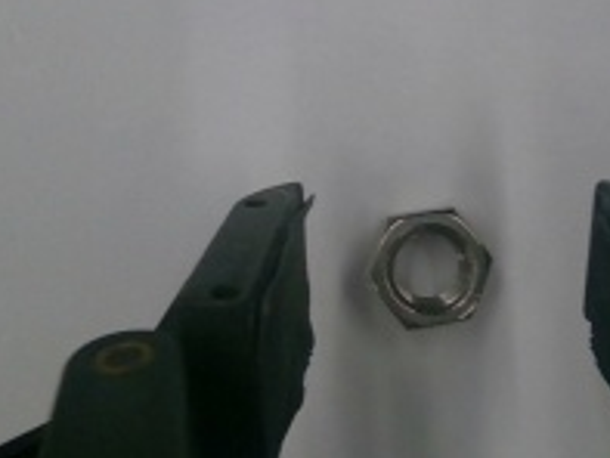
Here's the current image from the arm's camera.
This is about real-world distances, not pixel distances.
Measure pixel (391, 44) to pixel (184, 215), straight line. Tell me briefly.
Straight-line distance, pixel (391, 44) to pixel (184, 215): 5.2 cm.
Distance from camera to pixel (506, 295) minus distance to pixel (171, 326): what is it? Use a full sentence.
Seen from the camera, pixel (506, 295) lies further off than pixel (171, 326) by about 5.6 cm.
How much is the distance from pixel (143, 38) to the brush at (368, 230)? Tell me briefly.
I can't see the brush here.
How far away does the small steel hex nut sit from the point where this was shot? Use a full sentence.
Seen from the camera, the small steel hex nut lies at a depth of 12.9 cm.
